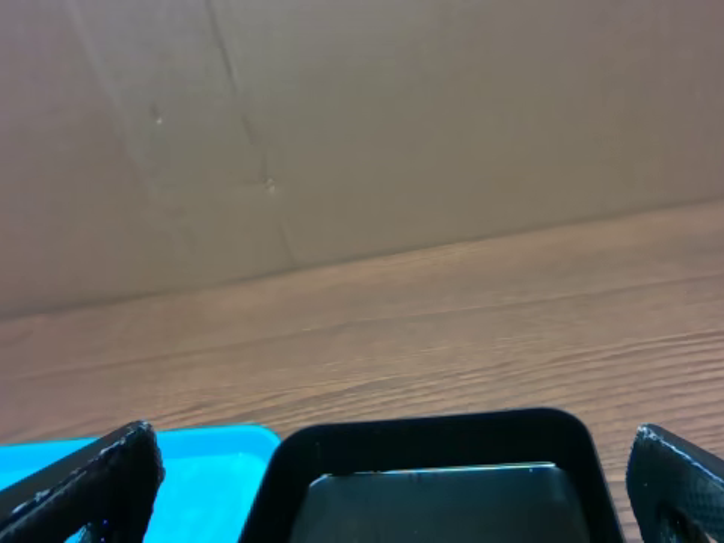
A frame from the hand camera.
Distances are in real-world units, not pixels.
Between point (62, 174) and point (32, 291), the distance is 196 millimetres.
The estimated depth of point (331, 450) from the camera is 316 millimetres.
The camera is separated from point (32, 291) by 711 millimetres.
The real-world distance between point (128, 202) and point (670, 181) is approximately 673 millimetres.
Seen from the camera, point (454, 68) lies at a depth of 531 millimetres.
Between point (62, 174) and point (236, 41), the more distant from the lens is point (62, 174).
